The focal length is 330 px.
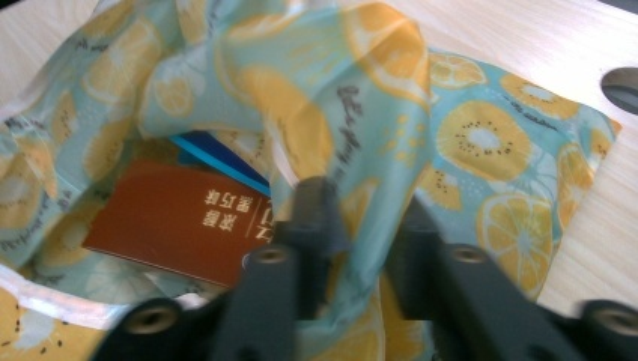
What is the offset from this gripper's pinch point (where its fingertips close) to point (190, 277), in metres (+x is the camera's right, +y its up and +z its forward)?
(-0.067, -0.037, 0.035)

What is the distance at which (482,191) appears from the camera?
0.16m

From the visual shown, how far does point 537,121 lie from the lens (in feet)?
0.61

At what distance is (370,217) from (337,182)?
0.052 feet

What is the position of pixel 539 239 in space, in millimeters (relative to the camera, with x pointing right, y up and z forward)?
(108, -29, 158)

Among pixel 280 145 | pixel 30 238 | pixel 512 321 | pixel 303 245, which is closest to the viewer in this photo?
pixel 512 321

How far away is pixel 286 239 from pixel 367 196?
0.03 m

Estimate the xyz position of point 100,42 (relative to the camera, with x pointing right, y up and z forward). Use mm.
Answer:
(-118, 74, 175)

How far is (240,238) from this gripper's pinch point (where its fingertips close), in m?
0.06

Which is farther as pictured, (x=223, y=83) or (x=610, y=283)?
(x=610, y=283)

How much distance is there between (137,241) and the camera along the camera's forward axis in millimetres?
155

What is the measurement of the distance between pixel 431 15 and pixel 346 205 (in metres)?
0.28

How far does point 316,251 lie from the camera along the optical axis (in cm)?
7.2

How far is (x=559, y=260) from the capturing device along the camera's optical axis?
183 mm

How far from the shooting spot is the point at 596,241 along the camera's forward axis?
187 mm

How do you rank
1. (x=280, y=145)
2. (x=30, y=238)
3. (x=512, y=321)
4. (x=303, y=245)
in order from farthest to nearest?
1. (x=30, y=238)
2. (x=280, y=145)
3. (x=303, y=245)
4. (x=512, y=321)

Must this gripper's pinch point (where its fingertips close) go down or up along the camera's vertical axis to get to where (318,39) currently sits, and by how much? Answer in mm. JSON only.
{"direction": "up", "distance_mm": 51}

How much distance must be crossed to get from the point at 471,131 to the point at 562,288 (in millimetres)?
98

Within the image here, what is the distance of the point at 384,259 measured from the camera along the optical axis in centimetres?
8.0

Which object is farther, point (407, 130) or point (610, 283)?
point (610, 283)

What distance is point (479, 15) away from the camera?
29.2 centimetres

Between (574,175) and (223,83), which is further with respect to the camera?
(574,175)

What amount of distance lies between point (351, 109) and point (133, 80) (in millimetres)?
136

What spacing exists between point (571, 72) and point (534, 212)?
0.522 feet

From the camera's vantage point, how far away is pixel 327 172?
0.10 meters

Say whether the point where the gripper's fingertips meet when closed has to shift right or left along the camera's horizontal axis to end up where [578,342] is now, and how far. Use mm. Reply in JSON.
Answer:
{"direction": "right", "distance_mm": 34}

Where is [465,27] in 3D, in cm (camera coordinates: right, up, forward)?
(13.0, 13.4, 28.6)
